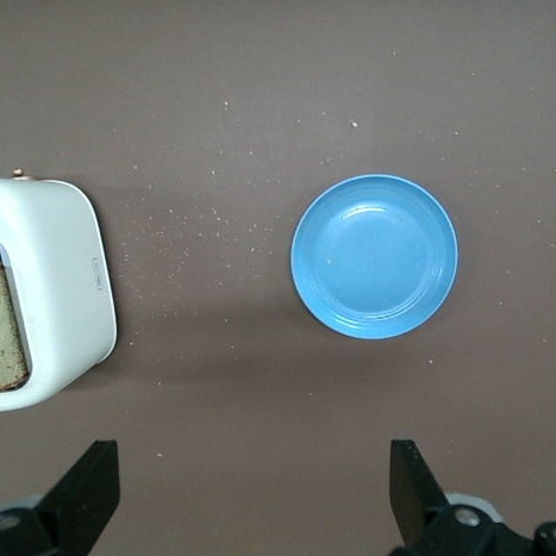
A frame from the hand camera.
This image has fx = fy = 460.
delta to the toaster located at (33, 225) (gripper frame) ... Left 22.5 cm, up 8.5 cm, forward 27.2 cm
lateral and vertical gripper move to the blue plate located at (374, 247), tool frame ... Right 11.9 cm, up 6.1 cm
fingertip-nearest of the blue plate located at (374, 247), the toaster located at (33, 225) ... The toaster
